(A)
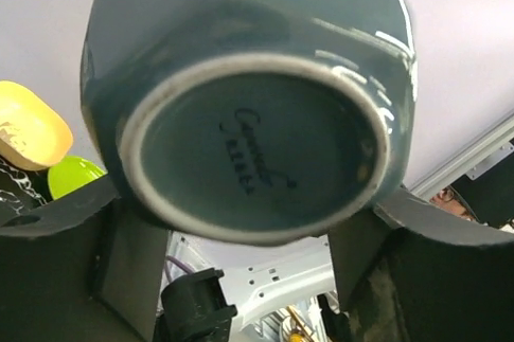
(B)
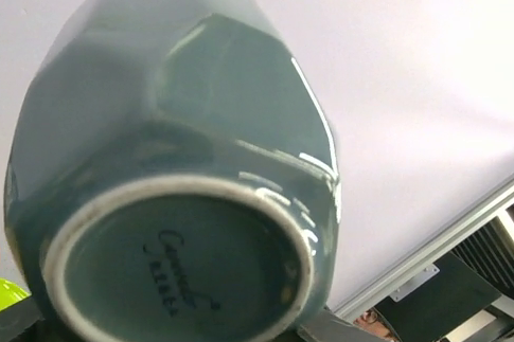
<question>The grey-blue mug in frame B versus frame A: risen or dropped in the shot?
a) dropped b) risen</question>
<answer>a) dropped</answer>
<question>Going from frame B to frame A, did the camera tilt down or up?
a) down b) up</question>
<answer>a) down</answer>
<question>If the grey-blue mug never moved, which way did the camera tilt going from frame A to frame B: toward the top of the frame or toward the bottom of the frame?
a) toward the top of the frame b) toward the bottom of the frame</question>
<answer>a) toward the top of the frame</answer>
